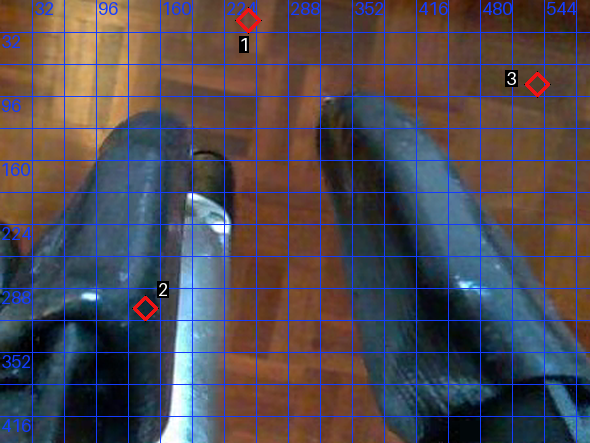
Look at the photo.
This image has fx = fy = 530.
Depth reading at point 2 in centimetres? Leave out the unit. 6.0
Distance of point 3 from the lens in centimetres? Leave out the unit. 67.5
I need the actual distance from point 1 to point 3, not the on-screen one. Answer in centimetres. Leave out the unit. 37.0
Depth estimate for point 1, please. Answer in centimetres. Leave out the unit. 62.0
